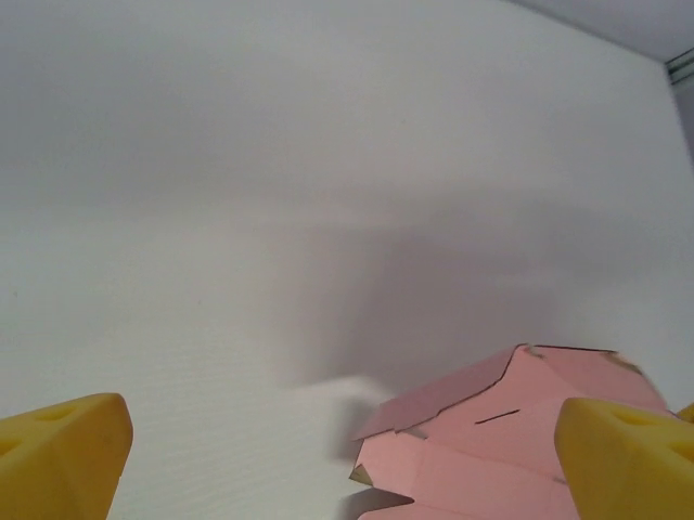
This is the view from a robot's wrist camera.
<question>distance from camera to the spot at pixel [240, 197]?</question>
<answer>26 cm.</answer>
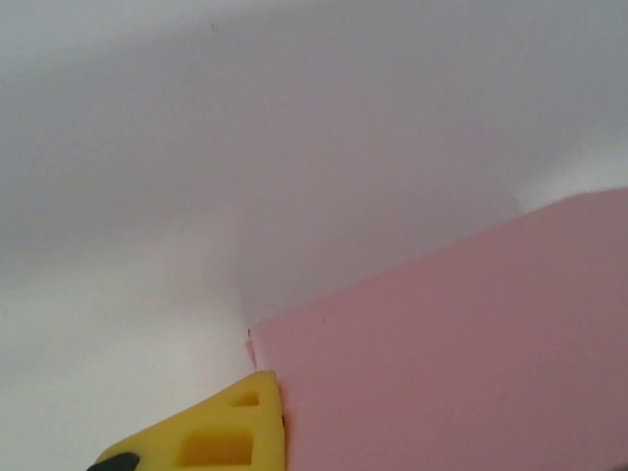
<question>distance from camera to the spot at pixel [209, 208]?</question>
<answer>21 cm.</answer>
